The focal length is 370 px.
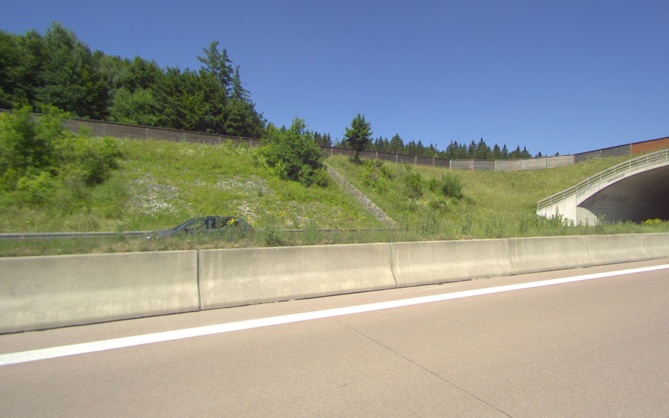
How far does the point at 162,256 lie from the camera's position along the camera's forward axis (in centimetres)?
530

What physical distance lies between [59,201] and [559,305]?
28.1 metres

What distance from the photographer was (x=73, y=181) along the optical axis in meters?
26.5

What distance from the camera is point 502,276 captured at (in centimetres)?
814

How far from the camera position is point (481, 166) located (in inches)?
2593

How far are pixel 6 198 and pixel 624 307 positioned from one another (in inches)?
1207

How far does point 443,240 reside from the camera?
7957mm

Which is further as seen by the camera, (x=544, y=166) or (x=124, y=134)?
(x=544, y=166)

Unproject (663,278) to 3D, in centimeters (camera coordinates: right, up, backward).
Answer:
(743, -150, -825)

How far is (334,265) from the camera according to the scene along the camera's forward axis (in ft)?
21.6

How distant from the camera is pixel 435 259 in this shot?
781cm

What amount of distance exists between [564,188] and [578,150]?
513 inches

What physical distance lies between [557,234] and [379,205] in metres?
29.6

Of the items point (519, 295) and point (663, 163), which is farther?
point (663, 163)

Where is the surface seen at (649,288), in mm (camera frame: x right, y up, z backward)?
(6101, -1486, -7071)

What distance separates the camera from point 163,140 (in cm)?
4100

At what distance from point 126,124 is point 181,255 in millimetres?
43619

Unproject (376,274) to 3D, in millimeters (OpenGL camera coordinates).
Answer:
(787, -1168, -6960)

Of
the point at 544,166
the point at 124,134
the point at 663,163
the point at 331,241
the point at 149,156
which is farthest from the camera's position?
the point at 544,166

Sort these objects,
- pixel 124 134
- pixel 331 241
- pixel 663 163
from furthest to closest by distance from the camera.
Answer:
pixel 663 163 > pixel 124 134 > pixel 331 241

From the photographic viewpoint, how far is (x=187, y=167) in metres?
35.5

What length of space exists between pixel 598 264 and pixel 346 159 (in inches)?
1647

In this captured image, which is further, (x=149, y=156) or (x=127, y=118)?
(x=127, y=118)
